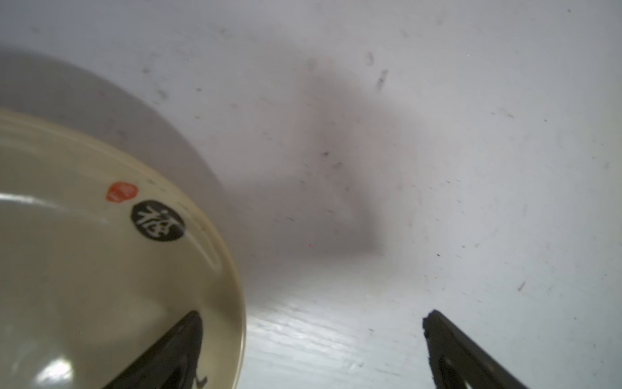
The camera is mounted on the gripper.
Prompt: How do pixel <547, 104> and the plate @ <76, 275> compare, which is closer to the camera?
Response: the plate @ <76, 275>

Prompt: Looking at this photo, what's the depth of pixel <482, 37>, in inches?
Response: 4.7 inches

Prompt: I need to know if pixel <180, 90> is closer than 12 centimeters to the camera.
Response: yes

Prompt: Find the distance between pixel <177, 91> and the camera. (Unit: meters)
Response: 0.086 meters

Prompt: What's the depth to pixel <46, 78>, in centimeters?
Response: 7.6 centimeters

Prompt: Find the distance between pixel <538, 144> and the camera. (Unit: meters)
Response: 0.139 meters

